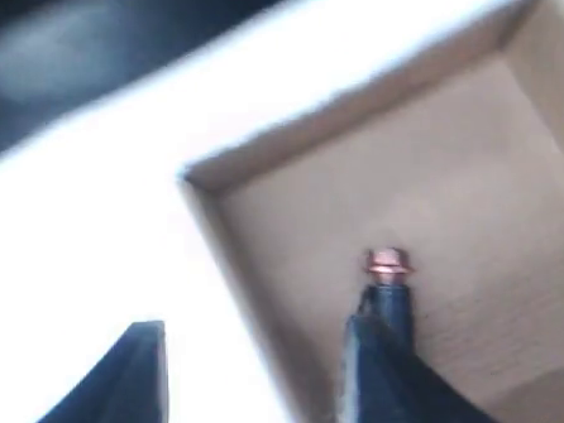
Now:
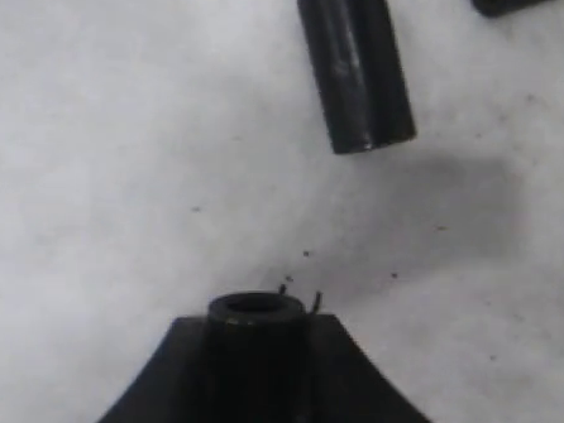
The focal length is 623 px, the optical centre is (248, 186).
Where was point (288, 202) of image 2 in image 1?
out of view
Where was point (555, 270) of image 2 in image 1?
out of view
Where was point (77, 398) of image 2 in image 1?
out of view
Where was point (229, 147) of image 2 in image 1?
out of view
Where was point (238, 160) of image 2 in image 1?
out of view
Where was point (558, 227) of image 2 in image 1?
out of view
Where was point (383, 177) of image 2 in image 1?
out of view
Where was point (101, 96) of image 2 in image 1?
out of view
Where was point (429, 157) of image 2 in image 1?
out of view
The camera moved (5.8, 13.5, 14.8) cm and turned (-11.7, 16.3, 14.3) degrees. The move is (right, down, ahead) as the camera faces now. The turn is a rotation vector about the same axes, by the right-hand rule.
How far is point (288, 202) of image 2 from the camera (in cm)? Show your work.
In image 1: out of view, so can't triangulate
Depth ≈ 18.0 cm
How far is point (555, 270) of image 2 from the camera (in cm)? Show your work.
In image 1: out of view, so can't triangulate
Depth ≈ 18.8 cm
